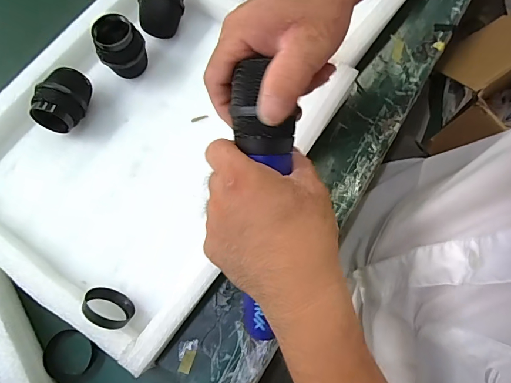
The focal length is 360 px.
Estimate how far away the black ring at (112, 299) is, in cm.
31.9
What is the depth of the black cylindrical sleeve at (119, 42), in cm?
38.0
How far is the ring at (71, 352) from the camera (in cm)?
34.2
